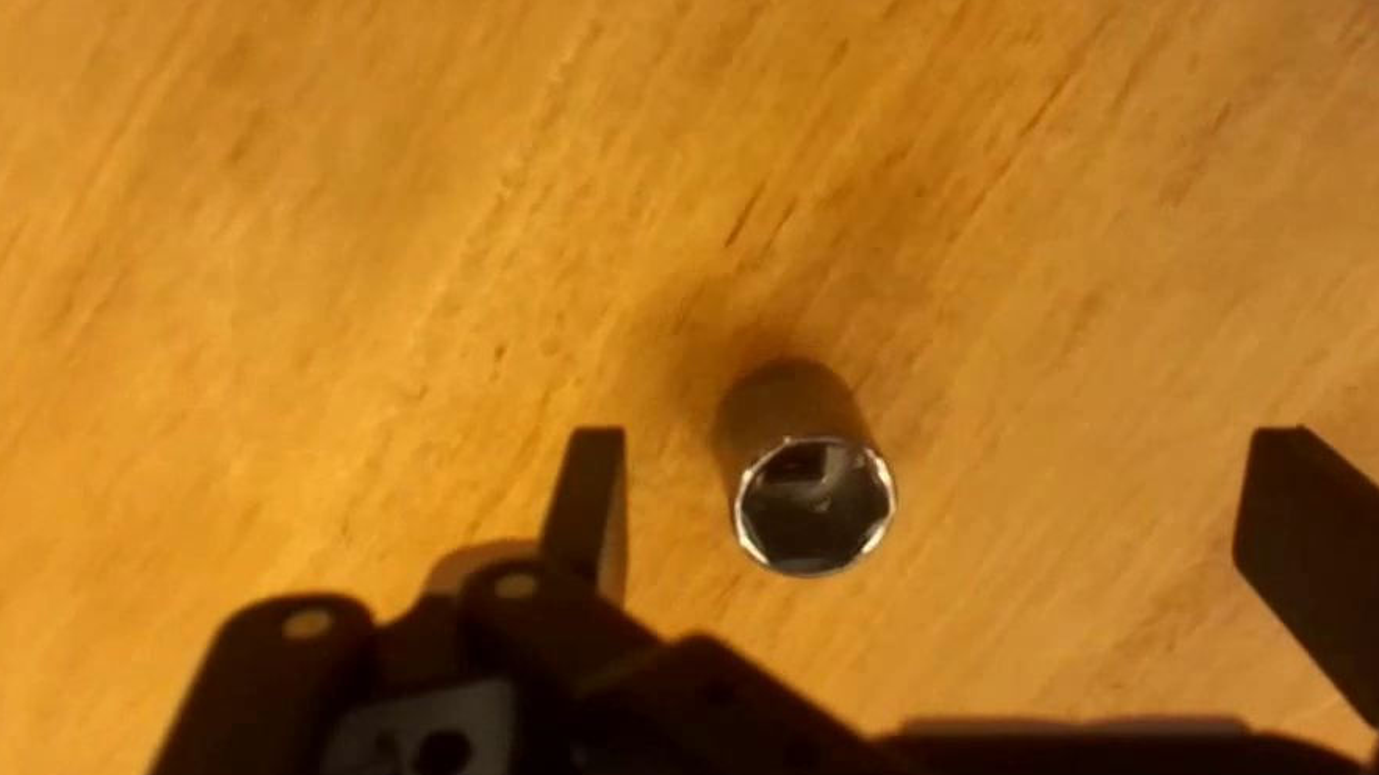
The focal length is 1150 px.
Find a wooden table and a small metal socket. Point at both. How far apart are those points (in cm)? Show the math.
Wooden table: at (199, 165), depth ≈ 17.7 cm
Small metal socket: at (813, 500), depth ≈ 18.5 cm
Offset across the image ≈ 10.9 cm
Depth offset = 18.5 - 17.7 = 0.8 cm
Distance = sqrt(offset across the image^2 + depth offset^2) = sqrt(10.9^2 + 0.8^2) = 10.9 cm
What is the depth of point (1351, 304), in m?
0.206
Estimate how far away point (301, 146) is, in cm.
17.7
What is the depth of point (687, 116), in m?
0.181
